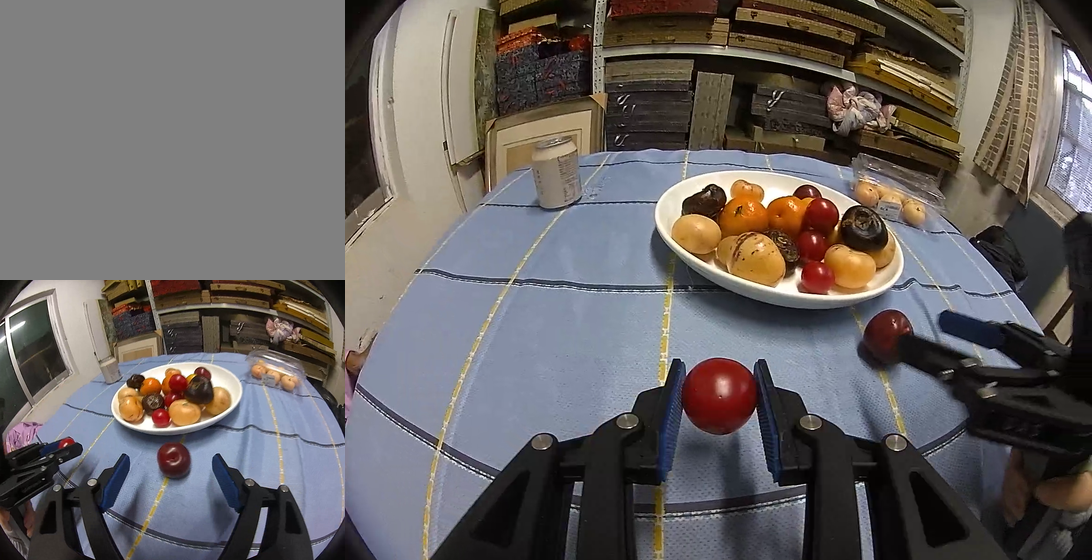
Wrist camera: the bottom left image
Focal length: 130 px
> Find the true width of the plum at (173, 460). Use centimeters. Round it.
4 cm wide.
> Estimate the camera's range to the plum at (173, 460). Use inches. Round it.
Estimated at 5 in.
